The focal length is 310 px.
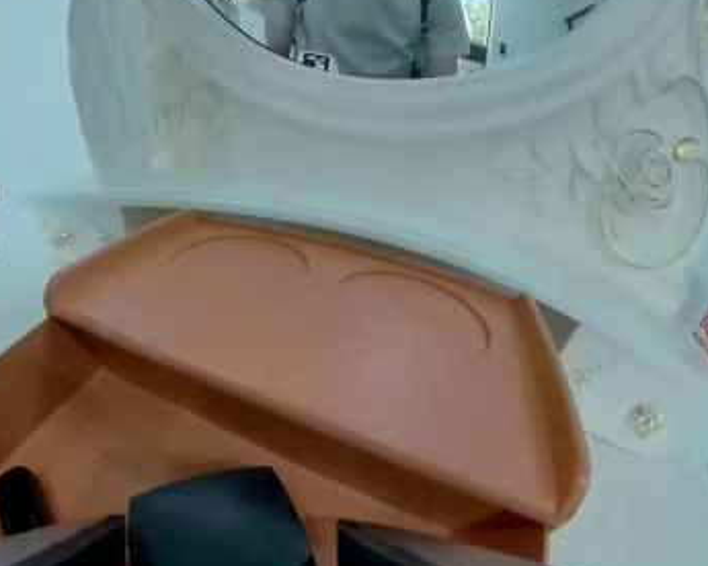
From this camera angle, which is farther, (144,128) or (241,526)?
(144,128)

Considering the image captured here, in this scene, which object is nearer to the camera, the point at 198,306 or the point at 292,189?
the point at 198,306

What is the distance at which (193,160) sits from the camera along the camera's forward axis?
32.3 cm

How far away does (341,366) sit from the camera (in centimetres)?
11.9

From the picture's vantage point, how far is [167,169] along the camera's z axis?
0.322m

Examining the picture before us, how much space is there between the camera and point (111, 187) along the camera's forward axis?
238 millimetres

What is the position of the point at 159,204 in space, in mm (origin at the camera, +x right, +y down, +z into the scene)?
(-152, -74, 225)

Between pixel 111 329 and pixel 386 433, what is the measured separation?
119 millimetres

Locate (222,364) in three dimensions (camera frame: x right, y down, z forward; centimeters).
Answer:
(-4.7, 2.9, 10.4)

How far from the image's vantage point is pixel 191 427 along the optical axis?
13.2 cm

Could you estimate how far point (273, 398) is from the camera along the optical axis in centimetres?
9.6

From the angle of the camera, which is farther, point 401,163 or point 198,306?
point 401,163

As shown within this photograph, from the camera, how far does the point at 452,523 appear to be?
0.118 metres

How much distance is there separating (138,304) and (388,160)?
246 millimetres

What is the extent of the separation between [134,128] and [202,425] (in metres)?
0.269

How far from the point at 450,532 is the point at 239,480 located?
4.07 inches

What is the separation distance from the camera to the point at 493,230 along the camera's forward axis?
0.298 meters

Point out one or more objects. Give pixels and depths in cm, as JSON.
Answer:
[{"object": "orange box", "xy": [302, 322], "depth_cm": 13.8}, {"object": "black makeup compact", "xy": [216, 546], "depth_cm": 7.0}]
